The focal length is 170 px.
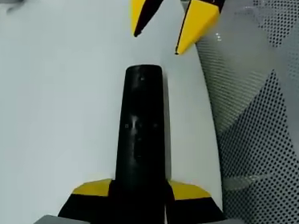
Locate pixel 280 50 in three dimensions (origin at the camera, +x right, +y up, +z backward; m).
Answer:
(0.134, 0.059, -0.127)

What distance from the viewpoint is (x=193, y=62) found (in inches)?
7.52

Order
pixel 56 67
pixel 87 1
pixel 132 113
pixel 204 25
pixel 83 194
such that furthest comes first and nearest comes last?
pixel 87 1 → pixel 56 67 → pixel 132 113 → pixel 204 25 → pixel 83 194

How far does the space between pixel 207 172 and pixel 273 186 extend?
6.8 centimetres

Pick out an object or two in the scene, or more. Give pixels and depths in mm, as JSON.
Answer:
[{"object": "white table", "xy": [22, 114], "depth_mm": 156}, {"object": "long black remote control", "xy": [141, 130], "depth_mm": 125}]

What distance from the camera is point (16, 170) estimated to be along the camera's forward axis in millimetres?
126

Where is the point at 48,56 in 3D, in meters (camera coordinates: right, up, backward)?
(-0.141, 0.075, -0.198)

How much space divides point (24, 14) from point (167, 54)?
373 mm

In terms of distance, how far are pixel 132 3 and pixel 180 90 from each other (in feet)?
0.320

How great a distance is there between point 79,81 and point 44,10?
10.24 inches

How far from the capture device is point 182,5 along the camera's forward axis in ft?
0.866

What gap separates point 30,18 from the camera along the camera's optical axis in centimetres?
25.8

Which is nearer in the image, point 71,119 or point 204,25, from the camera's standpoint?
point 204,25

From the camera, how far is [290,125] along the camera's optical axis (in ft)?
0.384

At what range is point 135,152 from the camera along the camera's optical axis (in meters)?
0.118

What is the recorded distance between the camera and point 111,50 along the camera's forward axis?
199mm

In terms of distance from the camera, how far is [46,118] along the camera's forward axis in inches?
6.12
